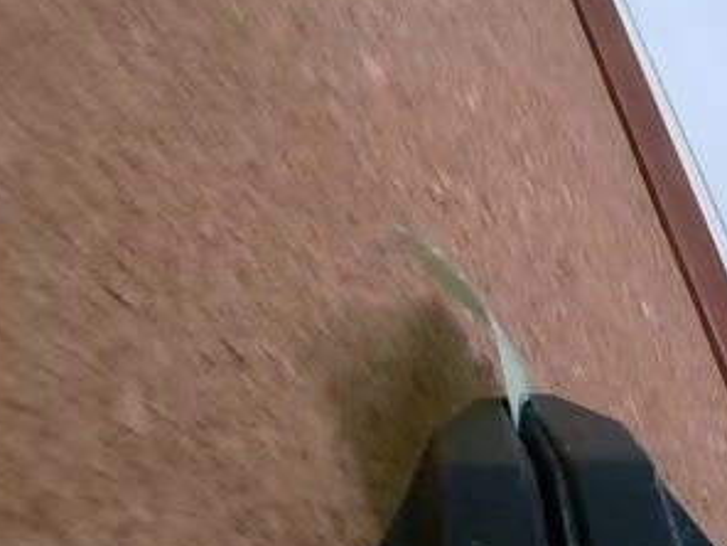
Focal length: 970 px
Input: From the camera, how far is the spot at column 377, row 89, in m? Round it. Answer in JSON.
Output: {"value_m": 0.17}
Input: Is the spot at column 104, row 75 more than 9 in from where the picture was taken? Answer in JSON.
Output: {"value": false}
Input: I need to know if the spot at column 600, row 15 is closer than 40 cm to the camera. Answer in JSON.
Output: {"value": true}
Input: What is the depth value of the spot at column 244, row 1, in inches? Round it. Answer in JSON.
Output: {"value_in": 6}
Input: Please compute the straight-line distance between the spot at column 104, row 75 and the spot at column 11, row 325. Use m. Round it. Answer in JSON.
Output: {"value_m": 0.04}
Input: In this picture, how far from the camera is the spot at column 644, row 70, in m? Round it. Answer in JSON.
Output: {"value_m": 0.27}
